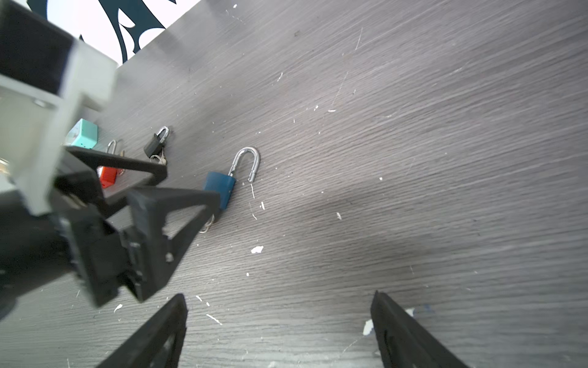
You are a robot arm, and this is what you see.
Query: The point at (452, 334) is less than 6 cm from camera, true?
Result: No
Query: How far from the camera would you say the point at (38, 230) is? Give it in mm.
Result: Its depth is about 112 mm.
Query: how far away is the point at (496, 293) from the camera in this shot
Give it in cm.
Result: Approximately 11.8 cm.
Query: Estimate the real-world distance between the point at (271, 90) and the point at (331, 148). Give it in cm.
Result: Estimated: 11.4 cm.
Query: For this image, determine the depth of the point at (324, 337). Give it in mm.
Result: Depth: 150 mm.
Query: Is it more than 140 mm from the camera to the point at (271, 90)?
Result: Yes
